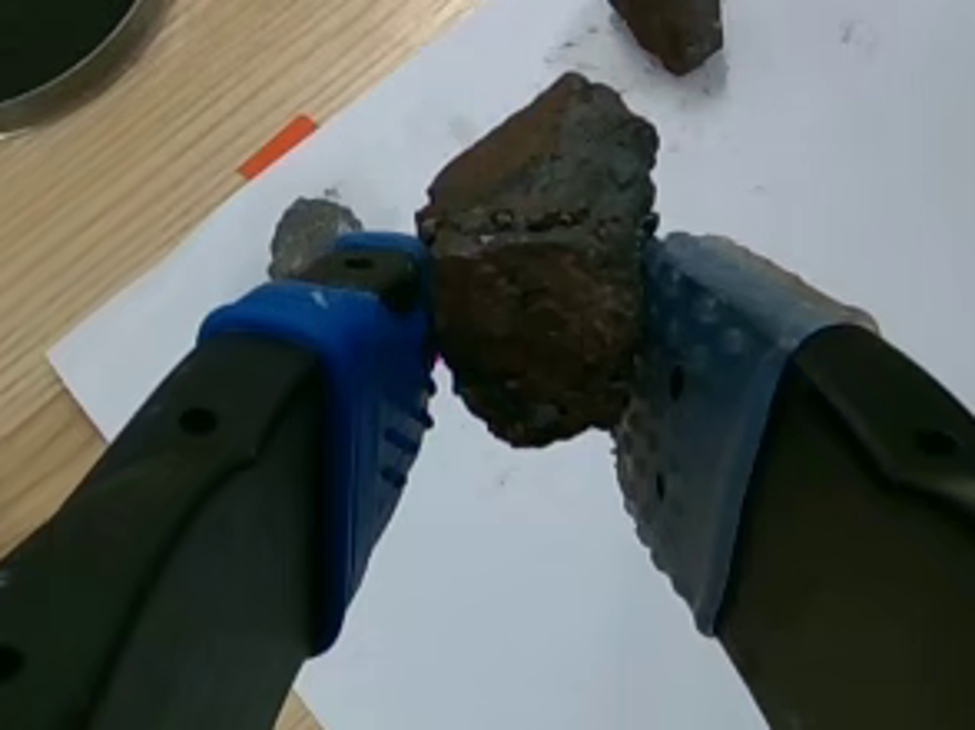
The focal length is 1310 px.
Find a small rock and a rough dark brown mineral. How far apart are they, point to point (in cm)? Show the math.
Small rock: pixel (296, 227), depth ≈ 26.0 cm
Rough dark brown mineral: pixel (542, 217), depth ≈ 13.7 cm
Gap in the image plane ≈ 3.4 cm
Depth gap = 26.0 - 13.7 = 12.3 cm
Total distance = sqrt(gap in the image plane^2 + depth gap^2) = sqrt(3.4^2 + 12.3^2) = 12.8 cm
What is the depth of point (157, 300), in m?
0.280
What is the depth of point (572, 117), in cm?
14.7
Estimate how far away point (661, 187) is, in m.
0.271
